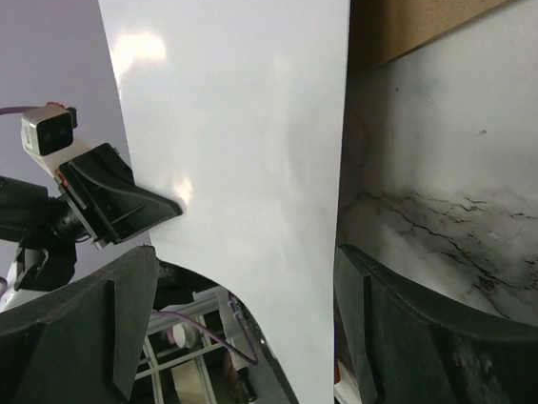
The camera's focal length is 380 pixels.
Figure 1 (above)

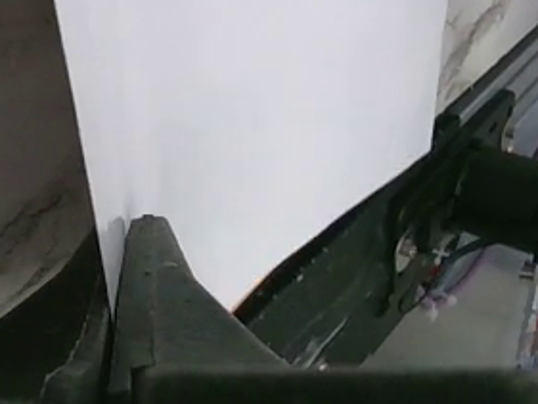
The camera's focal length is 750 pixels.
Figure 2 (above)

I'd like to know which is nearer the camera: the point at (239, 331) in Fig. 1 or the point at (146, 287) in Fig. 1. the point at (146, 287) in Fig. 1
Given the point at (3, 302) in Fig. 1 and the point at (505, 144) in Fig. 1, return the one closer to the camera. the point at (505, 144) in Fig. 1
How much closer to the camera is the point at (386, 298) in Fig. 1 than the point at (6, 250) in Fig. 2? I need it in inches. 4.8 in
